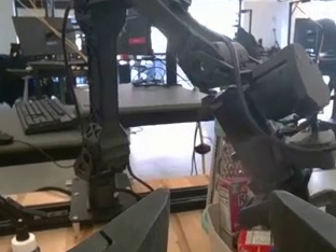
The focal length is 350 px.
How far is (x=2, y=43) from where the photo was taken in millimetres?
5662

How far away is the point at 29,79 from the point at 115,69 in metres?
3.281

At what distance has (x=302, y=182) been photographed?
0.419 metres

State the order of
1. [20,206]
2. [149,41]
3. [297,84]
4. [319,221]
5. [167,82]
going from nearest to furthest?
[319,221], [297,84], [20,206], [149,41], [167,82]

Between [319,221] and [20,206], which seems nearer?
[319,221]

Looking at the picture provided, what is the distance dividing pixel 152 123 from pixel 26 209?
1.584 feet

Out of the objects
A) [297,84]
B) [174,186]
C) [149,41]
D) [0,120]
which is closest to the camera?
[297,84]

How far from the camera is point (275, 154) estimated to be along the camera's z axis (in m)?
0.401

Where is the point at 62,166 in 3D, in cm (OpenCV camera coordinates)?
(-28.9, 11.3, 98.8)

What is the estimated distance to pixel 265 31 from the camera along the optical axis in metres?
5.326

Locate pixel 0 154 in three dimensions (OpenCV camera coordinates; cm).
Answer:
(-42.8, 7.5, 92.8)

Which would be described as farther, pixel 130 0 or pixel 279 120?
pixel 130 0

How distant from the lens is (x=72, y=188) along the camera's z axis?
2.506 ft

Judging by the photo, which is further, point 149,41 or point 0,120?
point 0,120

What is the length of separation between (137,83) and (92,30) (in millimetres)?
926

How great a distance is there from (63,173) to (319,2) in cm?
525.3

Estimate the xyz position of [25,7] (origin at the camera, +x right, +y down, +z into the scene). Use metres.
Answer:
(-2.107, -1.765, 5.436)

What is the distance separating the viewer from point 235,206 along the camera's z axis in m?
0.511

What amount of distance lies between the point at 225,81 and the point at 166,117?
0.657 m

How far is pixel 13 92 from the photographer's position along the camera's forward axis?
369.4 cm

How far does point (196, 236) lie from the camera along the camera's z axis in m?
0.601

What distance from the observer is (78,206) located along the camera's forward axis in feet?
2.217

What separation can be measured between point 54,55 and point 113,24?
3315mm
